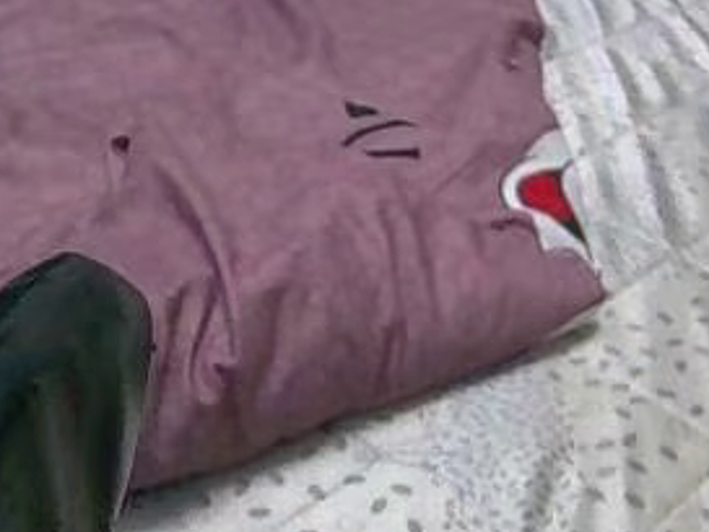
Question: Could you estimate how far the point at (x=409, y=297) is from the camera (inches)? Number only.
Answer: 16.8

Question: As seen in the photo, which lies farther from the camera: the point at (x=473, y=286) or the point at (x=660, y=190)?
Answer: point at (x=660, y=190)

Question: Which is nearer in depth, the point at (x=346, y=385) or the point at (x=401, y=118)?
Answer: point at (x=346, y=385)

